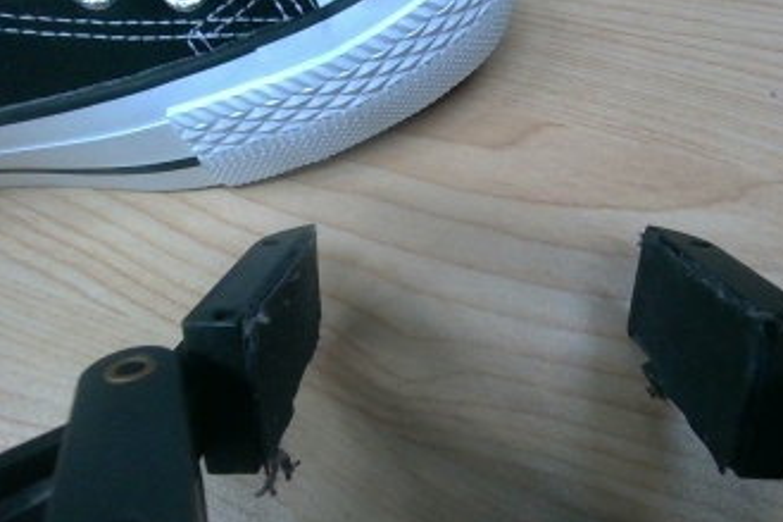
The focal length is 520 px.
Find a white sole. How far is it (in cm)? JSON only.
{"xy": [253, 117], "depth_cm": 11.0}
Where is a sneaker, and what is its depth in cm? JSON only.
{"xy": [174, 70], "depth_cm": 10.5}
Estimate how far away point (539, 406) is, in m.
0.10
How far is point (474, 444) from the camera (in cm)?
9.8
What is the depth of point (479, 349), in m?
0.11
